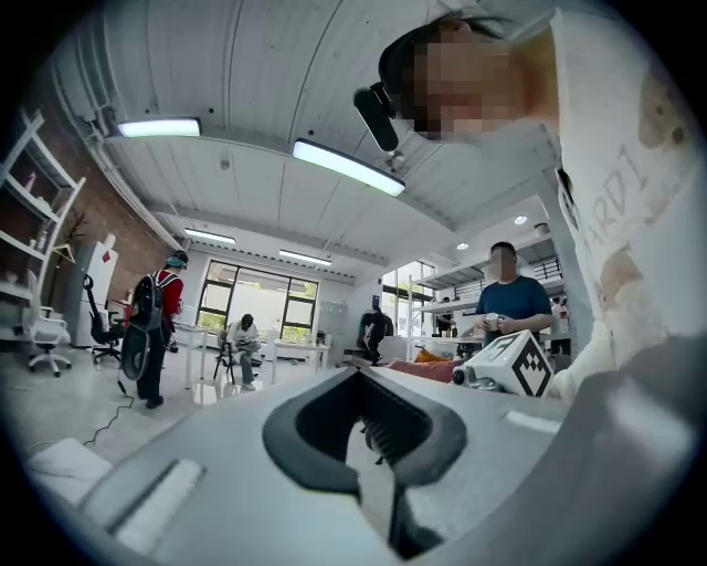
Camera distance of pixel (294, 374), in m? 3.245 m
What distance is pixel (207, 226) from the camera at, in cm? 294.7 cm
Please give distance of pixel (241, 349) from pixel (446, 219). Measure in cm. 383.8 cm
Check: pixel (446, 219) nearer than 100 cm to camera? No
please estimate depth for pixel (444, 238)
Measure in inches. 111.8 in
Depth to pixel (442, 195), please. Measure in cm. 200.5 cm
